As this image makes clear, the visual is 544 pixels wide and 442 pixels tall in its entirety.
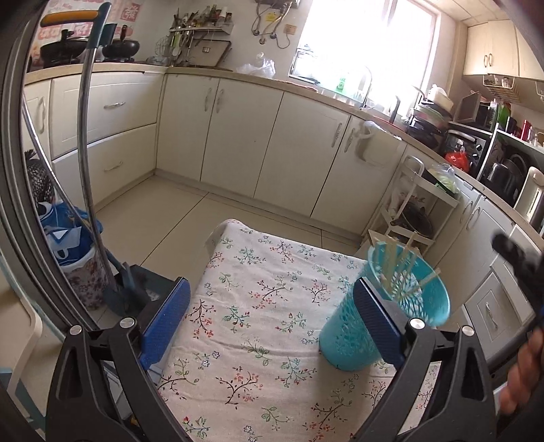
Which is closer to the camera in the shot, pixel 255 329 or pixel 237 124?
pixel 255 329

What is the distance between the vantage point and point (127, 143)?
3.023ft

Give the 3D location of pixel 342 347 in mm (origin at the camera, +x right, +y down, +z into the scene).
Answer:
(90, 158, 216)

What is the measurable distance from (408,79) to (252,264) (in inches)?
74.69

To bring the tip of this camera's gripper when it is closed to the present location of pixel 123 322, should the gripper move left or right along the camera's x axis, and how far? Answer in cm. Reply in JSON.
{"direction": "left", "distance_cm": 5.9}

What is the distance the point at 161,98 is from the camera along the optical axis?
1024 millimetres

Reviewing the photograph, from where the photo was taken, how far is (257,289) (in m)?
0.33

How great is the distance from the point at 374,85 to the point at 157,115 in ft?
5.30

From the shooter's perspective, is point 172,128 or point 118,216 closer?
point 118,216

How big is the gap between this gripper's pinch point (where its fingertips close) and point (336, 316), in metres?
0.16

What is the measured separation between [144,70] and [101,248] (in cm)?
99.9

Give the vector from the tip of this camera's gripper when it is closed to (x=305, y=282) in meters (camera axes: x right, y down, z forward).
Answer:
(0.064, 0.077, 0.239)

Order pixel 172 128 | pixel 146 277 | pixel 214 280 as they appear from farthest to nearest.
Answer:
pixel 172 128 > pixel 146 277 > pixel 214 280

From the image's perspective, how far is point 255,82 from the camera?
3.072 ft

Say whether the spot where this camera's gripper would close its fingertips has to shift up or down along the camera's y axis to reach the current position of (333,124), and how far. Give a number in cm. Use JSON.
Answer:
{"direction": "up", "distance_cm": 55.0}

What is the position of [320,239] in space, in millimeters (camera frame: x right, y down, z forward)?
(307, 116, 1279)

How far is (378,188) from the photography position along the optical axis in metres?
1.12

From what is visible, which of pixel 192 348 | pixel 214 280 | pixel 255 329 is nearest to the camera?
pixel 192 348

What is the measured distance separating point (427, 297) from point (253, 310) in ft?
0.83

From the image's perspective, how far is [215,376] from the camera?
19.1 cm

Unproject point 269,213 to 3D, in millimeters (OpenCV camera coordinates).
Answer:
(-9, -52, 1357)

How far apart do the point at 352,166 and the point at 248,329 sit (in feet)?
3.50

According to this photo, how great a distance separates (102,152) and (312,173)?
1.16 m

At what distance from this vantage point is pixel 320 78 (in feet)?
4.35

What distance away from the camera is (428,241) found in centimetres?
95.8

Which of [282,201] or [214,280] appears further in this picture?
[282,201]

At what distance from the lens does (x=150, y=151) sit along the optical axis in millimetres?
1170
